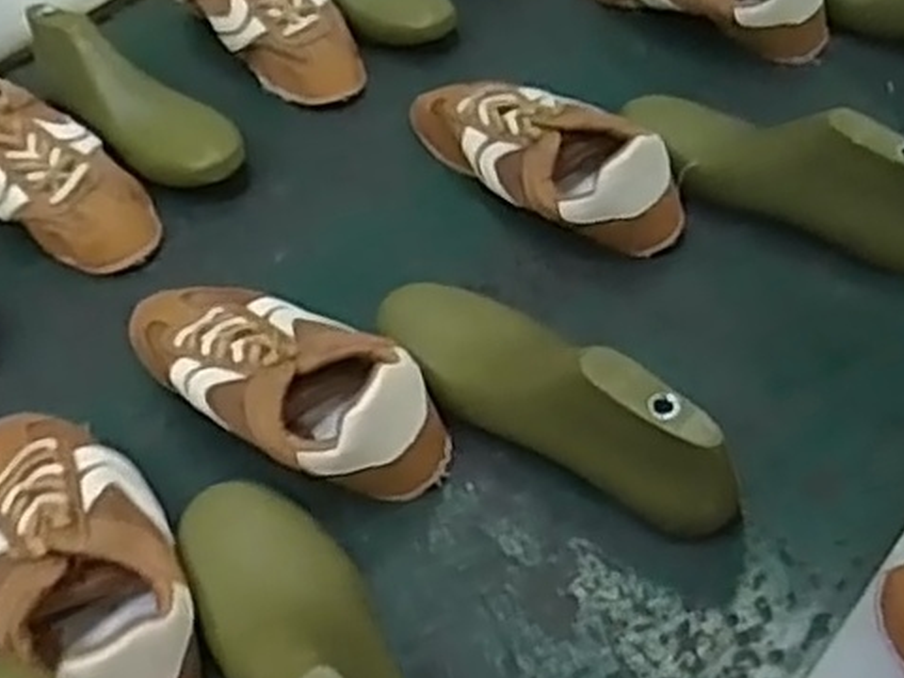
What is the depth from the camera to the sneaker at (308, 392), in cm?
68.2
